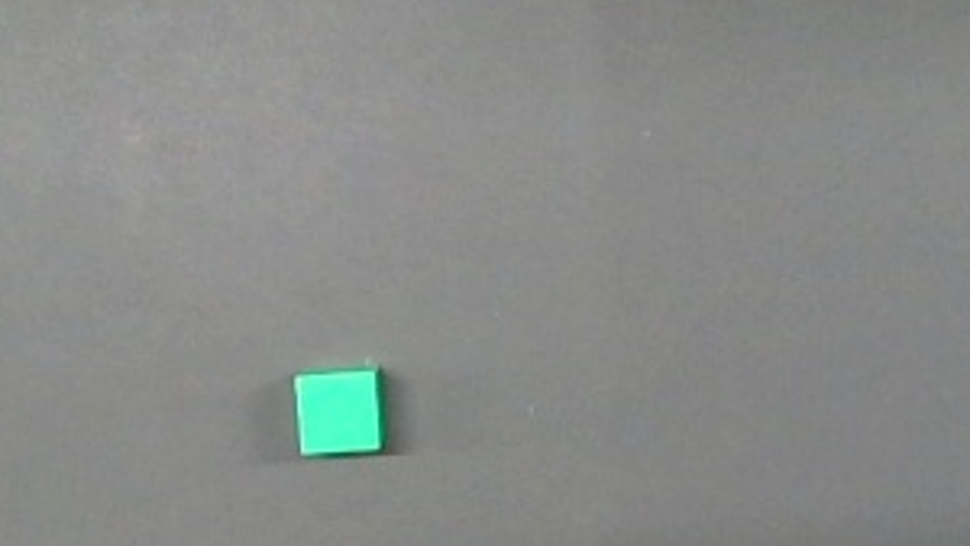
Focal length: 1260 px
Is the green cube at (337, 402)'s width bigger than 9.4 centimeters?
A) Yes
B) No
B
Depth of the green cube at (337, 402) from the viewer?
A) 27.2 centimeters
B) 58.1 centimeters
B
